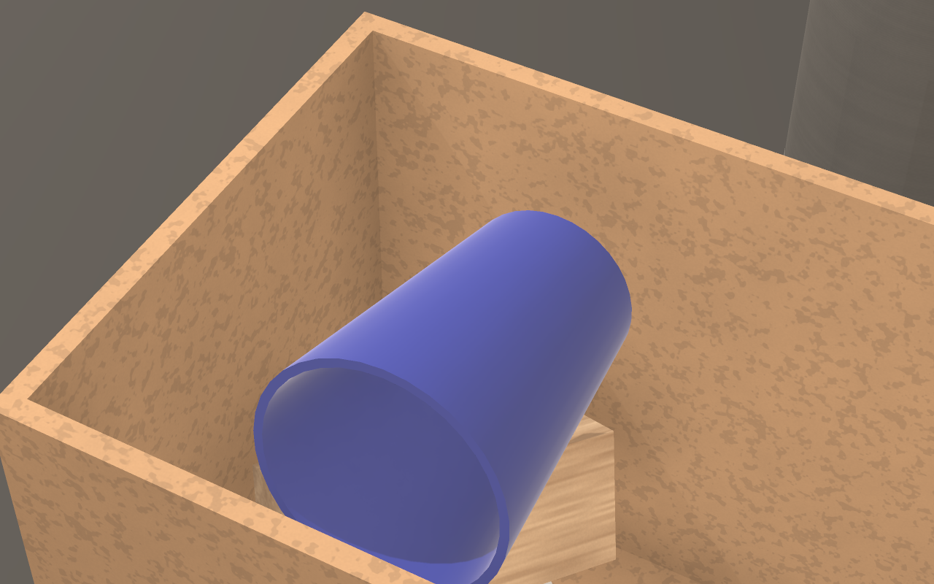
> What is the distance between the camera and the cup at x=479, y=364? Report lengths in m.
Approximately 0.519 metres.
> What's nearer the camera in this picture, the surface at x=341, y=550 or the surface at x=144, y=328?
The surface at x=341, y=550.
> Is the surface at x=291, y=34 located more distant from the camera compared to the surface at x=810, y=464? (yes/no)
Yes.
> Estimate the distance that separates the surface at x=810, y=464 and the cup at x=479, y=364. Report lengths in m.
Approximately 0.186 metres.
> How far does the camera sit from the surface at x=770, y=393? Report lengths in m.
Approximately 0.645 metres.
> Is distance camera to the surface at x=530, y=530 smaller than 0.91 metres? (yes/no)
Yes.
